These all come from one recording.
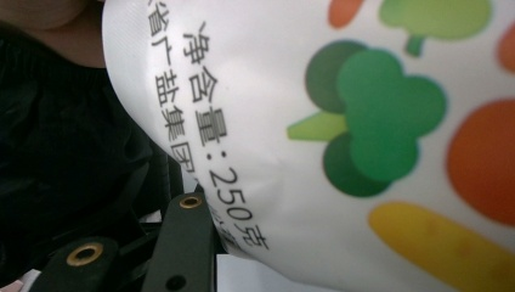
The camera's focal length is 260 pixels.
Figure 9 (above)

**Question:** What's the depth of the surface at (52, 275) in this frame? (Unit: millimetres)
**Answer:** 61 millimeters

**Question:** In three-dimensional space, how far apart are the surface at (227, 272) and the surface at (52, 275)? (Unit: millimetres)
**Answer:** 146 millimeters

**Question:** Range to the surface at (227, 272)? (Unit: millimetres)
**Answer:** 190 millimeters

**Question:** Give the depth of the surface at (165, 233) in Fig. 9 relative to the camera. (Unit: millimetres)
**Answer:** 74 millimeters

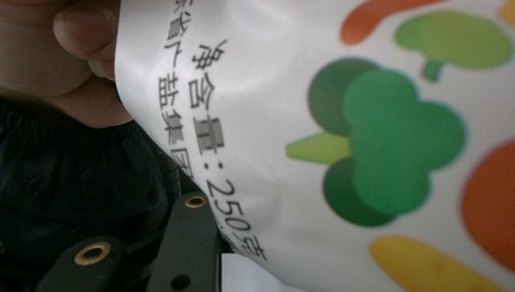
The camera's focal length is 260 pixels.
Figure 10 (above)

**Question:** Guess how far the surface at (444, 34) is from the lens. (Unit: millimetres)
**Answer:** 38 millimeters

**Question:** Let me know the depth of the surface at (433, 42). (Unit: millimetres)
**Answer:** 39 millimeters

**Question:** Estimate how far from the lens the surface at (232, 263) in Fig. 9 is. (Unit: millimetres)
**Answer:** 193 millimeters

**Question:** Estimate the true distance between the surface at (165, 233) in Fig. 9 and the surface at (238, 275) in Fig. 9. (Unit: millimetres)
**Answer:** 129 millimeters

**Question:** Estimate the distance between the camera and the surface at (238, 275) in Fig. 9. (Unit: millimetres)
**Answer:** 184 millimeters

